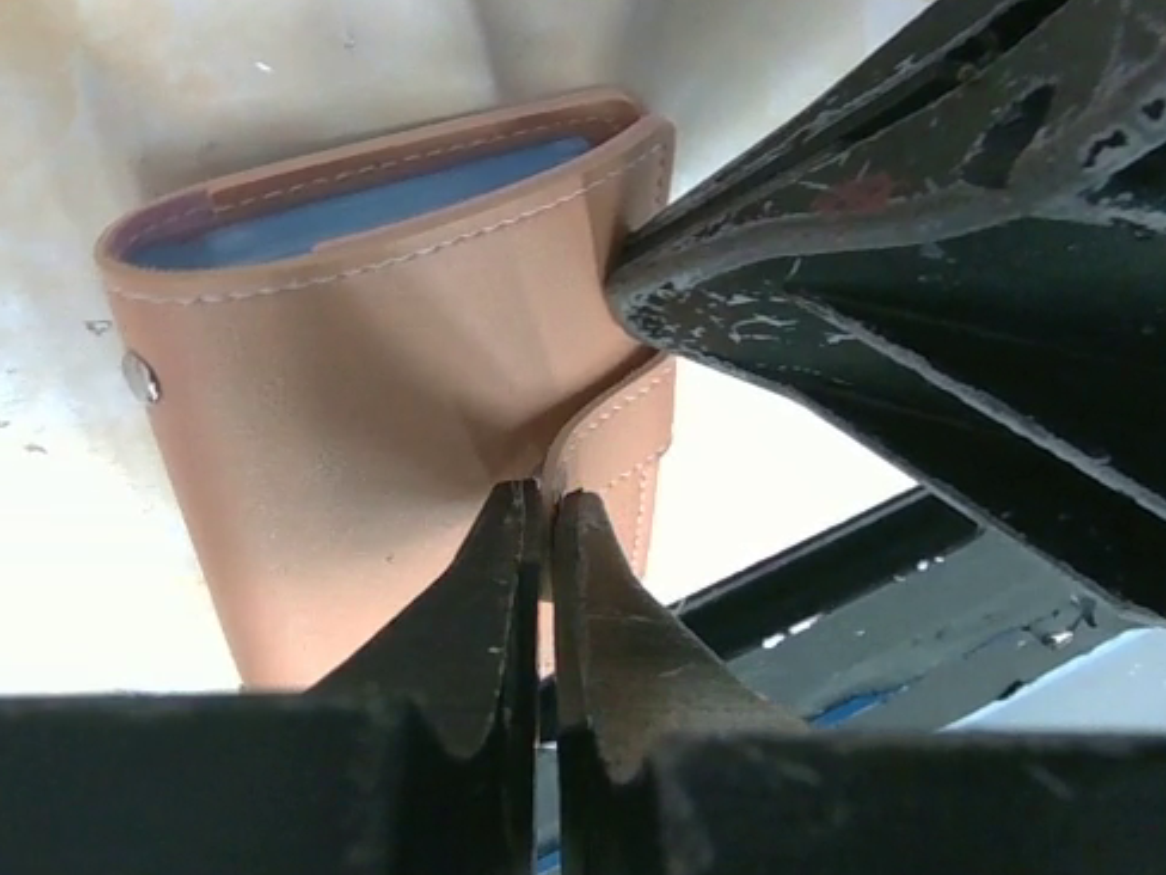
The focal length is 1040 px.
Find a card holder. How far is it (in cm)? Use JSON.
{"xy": [383, 359], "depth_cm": 12.7}
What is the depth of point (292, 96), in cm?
12.3
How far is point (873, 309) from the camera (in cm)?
11.2
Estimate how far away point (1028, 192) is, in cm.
7.2
